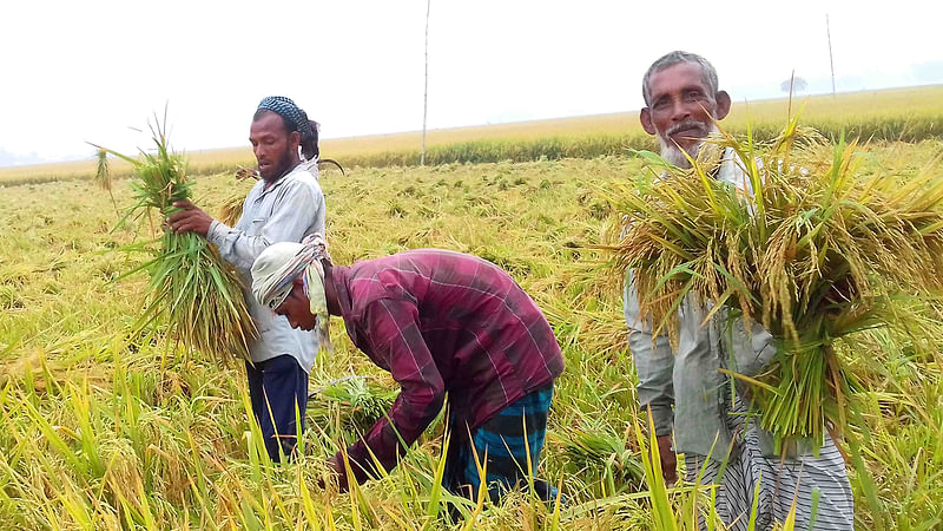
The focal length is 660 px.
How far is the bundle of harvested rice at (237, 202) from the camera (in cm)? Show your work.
Edges: (250, 168), (223, 223)
True span ≈ 28.6 cm
Apparent span = √((250 − 223)² + (223 − 168)²) = 61 px
Distance = focal length × true span ÷ apparent span = 660 × 28.6 ÷ 61 = 309.4 cm
